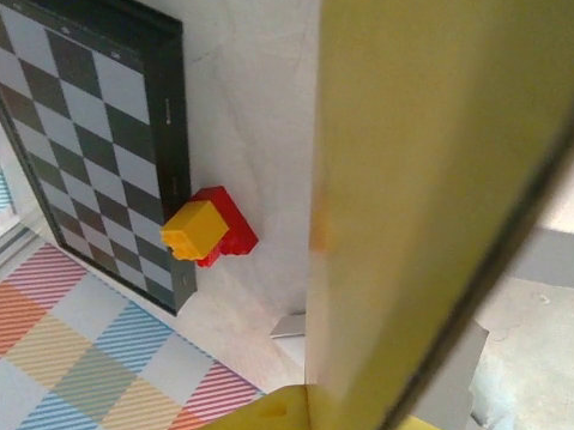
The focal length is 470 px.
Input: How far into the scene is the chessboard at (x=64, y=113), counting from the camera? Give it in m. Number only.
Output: 0.375
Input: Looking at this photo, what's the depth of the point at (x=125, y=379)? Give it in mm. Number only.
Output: 734
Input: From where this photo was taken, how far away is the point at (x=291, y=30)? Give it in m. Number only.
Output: 0.270
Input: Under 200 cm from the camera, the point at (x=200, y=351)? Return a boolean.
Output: true
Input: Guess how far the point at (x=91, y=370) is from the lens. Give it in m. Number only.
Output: 0.726
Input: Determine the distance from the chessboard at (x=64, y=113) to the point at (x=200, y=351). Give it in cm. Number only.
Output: 51.7
